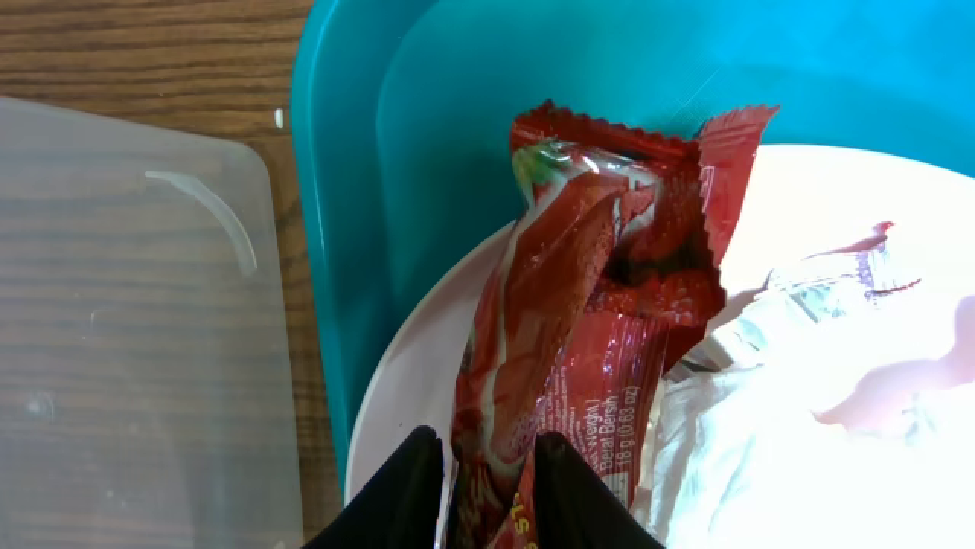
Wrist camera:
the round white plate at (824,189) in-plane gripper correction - Right 6.6 cm, up 4.5 cm
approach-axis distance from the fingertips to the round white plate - 2.3 cm
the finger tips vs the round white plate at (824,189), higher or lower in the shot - Lower
